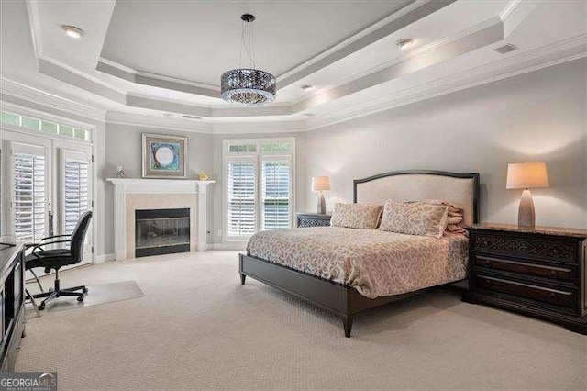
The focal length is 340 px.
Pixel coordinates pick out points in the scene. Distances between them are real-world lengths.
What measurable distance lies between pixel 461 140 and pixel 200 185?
5058mm

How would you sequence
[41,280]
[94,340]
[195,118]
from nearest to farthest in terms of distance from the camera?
[94,340], [41,280], [195,118]

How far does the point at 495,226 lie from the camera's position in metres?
3.69

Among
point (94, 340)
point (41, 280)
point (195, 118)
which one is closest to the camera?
point (94, 340)

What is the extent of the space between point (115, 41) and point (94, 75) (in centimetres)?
107

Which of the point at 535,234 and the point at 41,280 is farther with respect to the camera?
the point at 41,280

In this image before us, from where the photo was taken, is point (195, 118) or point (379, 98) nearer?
point (379, 98)

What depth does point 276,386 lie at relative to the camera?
2.20m

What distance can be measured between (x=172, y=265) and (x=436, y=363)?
462 centimetres

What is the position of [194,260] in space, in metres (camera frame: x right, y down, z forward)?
(-1.85, 1.21, 6.29)

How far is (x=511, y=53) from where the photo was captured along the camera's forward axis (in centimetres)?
371

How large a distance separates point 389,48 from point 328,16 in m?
0.86

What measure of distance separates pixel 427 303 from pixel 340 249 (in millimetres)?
1436

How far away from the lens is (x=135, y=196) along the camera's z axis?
6.50 m

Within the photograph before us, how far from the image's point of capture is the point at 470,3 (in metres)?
3.03

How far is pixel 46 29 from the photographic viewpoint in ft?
11.6

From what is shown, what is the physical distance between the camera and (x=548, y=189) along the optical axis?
3674 mm

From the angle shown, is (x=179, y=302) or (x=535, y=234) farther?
(x=179, y=302)

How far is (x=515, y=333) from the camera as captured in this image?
9.75ft

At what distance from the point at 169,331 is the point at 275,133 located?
4.95 meters

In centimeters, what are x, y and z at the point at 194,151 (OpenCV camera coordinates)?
(-213, -94, 723)

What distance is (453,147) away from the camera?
15.0 feet

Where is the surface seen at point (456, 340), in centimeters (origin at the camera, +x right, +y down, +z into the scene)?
(138, 123, 284)
